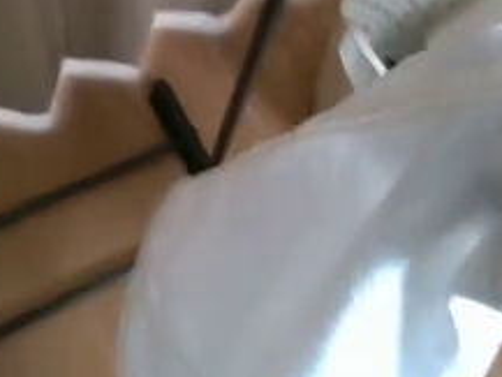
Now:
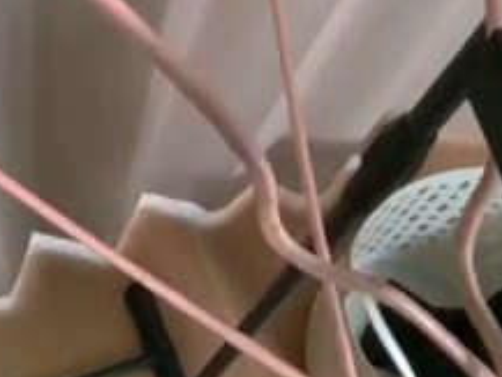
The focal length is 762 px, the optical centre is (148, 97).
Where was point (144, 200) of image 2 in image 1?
[158, 19]
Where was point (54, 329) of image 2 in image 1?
[87, 133]
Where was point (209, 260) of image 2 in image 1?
[221, 62]
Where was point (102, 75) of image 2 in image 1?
out of view
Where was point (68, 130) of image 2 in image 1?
out of view
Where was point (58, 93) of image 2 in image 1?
out of view
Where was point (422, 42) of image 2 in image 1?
out of view
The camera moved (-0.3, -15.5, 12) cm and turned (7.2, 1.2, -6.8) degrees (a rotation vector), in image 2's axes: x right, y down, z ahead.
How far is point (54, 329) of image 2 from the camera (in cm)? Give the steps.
Same point in image 1: (87, 133)
Lens distortion: small
Without the rotation = (87, 133) rotated by (-7.2, -1.2, 6.8) degrees = (60, 221)
Disparity in y = 221 − 329 = -108 px
Pixels from centre = 221 − 97 = 124 px
Depth = (focal length × move down − pixels from centre × move ahead) / disparity = (762 × (-15.5) − 124 × 12) / (-108) = (-11811 − 1488) / (-108) = -13299 / (-108) = 123.1 cm
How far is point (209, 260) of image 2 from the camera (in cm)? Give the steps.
Same point in image 1: (221, 62)
Lens distortion: small
Without the rotation = (221, 62) rotated by (-7.2, -1.2, 6.8) degrees = (203, 166)
Disparity in y = 166 − 260 = -94 px
Pixels from centre = 166 − 97 = 69 px
Depth = (focal length × move down − pixels from centre × move ahead) / disparity = (762 × (-15.5) − 69 × 12) / (-94) = (-11811 − 828) / (-94) = -12639 / (-94) = 134.5 cm
